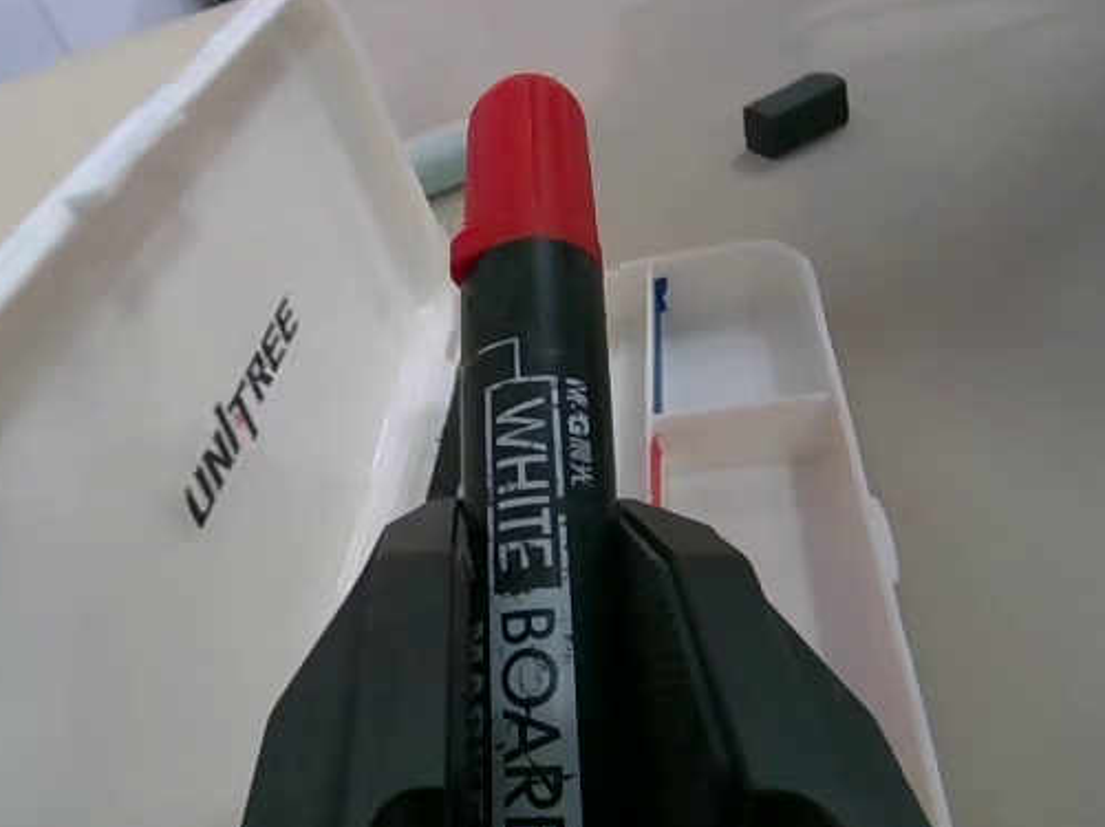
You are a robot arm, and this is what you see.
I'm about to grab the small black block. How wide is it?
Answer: 1.8 cm
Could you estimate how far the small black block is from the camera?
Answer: 27.1 cm
